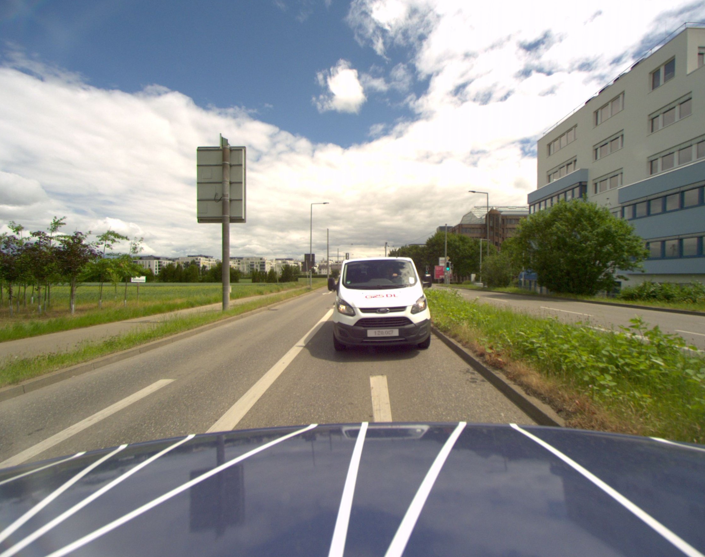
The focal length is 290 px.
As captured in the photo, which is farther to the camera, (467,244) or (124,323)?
(467,244)

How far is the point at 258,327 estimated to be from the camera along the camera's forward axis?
9965 millimetres

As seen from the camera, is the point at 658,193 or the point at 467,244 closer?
the point at 658,193

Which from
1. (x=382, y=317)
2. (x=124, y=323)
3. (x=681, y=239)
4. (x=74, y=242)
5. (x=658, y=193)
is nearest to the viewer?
(x=382, y=317)

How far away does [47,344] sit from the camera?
10346 mm

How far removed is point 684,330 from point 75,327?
70.9ft

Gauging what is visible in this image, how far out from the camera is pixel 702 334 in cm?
715

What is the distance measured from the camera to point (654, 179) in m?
22.7

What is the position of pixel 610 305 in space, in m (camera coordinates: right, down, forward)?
(12.05, 1.25, 12.87)

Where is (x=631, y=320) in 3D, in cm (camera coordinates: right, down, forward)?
(961, 143, 948)

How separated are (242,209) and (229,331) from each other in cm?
628

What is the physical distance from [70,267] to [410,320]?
808 inches

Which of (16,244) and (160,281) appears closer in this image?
(16,244)

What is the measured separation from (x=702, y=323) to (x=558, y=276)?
904 centimetres

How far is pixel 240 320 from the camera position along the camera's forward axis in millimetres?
11030

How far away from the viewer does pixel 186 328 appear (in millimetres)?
8832

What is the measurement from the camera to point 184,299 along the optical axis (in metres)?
22.5

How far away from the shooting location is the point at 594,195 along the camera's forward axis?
2991 cm

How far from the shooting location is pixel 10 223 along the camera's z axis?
20007 millimetres

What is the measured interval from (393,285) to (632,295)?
20.1 m

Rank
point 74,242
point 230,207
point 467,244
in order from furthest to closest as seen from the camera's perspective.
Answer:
point 467,244
point 74,242
point 230,207

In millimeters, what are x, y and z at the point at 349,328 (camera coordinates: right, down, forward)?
(-31, 900, 5164)

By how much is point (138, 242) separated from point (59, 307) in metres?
8.93
